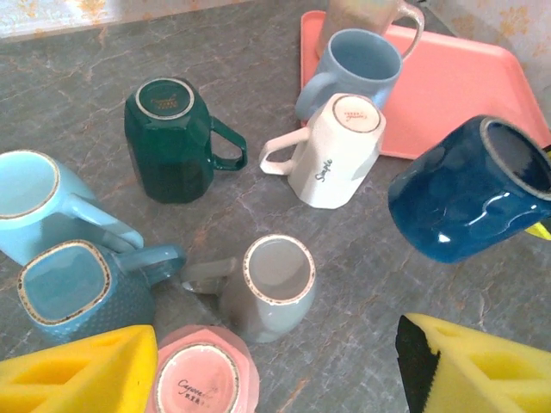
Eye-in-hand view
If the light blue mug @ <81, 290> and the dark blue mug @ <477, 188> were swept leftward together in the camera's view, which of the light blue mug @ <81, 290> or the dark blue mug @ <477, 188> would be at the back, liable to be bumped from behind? The dark blue mug.
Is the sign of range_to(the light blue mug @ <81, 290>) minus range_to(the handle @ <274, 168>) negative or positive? Negative.
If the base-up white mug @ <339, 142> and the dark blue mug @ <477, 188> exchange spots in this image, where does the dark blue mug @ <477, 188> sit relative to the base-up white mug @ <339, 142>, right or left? Left.
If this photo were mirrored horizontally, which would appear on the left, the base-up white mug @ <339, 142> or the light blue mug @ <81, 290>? The base-up white mug.
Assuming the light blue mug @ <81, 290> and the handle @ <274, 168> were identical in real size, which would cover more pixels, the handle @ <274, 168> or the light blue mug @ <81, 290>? The light blue mug.
